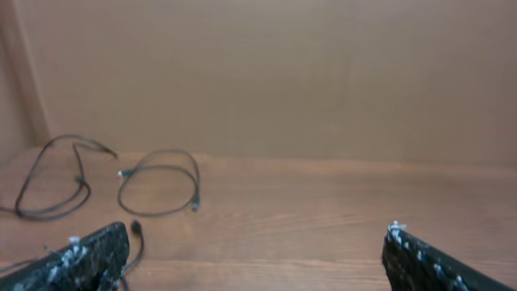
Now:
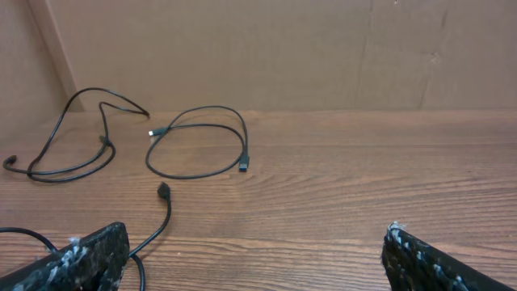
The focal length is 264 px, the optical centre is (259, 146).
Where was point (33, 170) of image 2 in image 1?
[19, 208]
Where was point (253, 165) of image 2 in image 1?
[202, 204]
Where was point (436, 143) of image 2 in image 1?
[332, 188]
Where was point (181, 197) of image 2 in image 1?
[148, 231]
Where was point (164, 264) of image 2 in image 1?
[140, 280]
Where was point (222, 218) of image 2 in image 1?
[179, 247]
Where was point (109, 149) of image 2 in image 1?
[84, 188]
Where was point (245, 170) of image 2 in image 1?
[197, 208]
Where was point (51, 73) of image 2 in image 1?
[22, 113]
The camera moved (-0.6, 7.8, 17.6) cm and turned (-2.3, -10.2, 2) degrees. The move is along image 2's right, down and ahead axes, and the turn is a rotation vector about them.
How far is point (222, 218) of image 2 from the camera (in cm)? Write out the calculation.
Match in image 1: (179, 247)
Lens distortion: small
With the camera's turn undone = (179, 247) rotated by (2.3, 10.2, -2) degrees = (232, 234)
Shift in y = 234 - 218 = 16 px
Pixels from centre = 234 - 146 = 88 px
Depth = (focal length * move down - pixels from centre * move ahead) / shift = (264 * 7.8 - 88 * 17.6) / 16 = (2059.2 - 1548.8) / 16 = 510.4 / 16 = 31.9 cm
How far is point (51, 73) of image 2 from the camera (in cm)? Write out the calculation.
Match in image 1: (22, 113)
Lens distortion: small
With the camera's turn undone = (22, 113) rotated by (2.3, 10.2, -2) degrees = (94, 114)
Shift in x = 94 - 51 = 43 px
Pixels from centre = 94 - 259 = -165 px
Depth = (focal length * move right - pixels from centre * move ahead) / shift = (264 * (-0.6) - (-165) * 17.6) / 43 = (-158.4 - (-2904)) / 43 = 2745.6 / 43 = 63.9 cm
